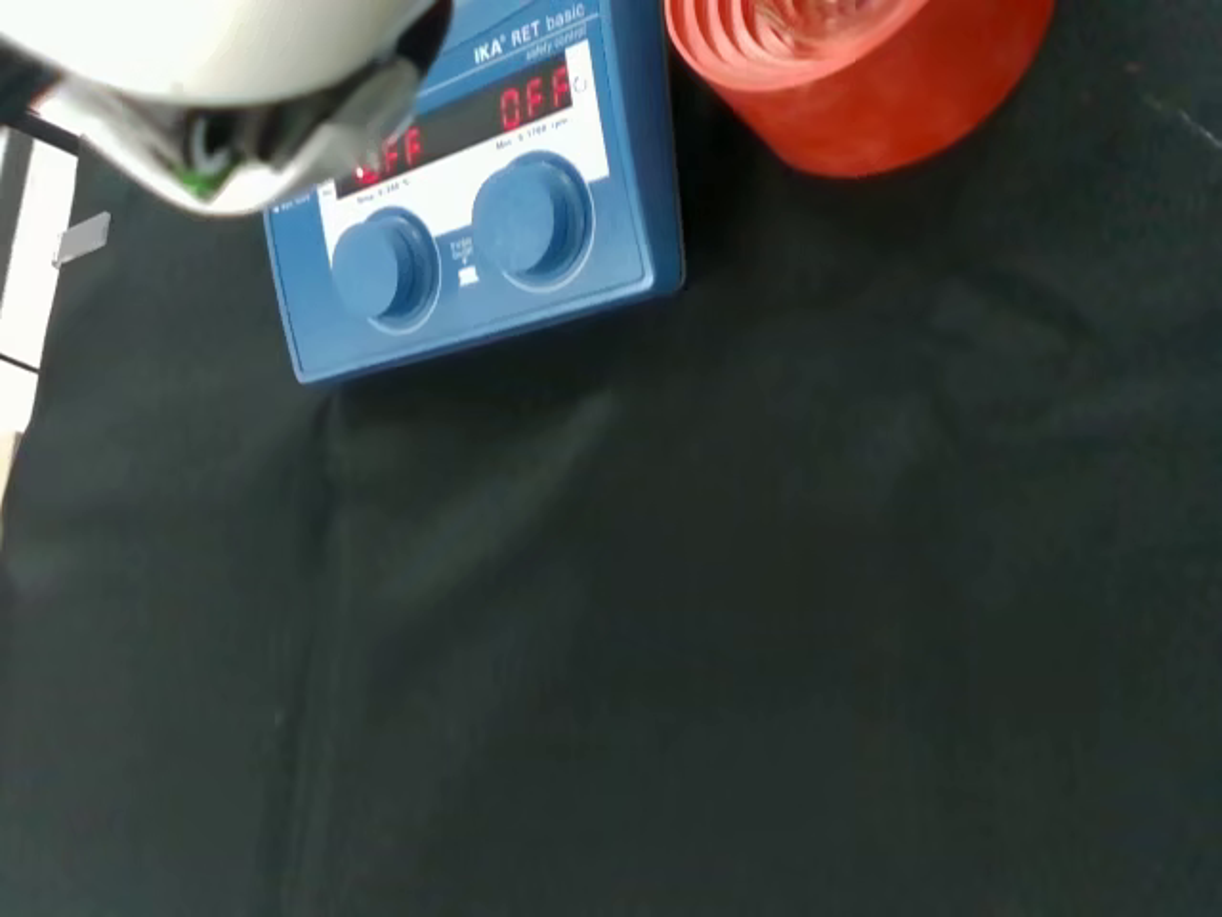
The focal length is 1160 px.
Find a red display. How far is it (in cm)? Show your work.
Position in the image: (531, 94)
Opposite edges: (443, 107), (461, 149)
Size in the image = √((461 − 443)² + (149 − 107)²) = 46 px
True size ≈ 1.5 cm
Distance from the camera = focal length × true size ÷ size in the image = 1160 × 1.5 ÷ 46 = 37.8 cm
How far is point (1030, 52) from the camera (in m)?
0.31
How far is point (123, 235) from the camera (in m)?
0.58
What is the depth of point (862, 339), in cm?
31.8
